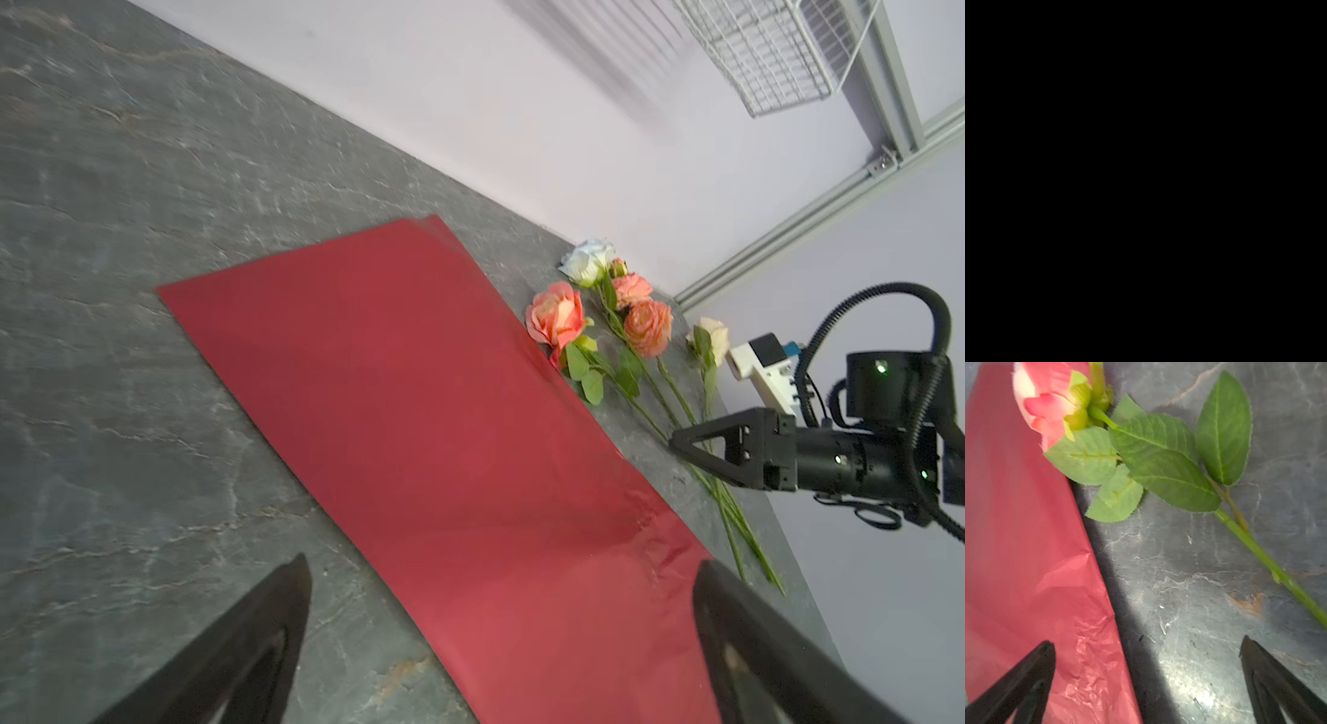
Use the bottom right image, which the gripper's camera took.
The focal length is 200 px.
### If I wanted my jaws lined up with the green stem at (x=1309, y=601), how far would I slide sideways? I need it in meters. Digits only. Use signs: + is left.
-0.083

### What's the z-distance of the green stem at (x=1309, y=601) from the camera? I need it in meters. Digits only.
0.103

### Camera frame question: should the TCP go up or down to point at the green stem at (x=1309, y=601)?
up

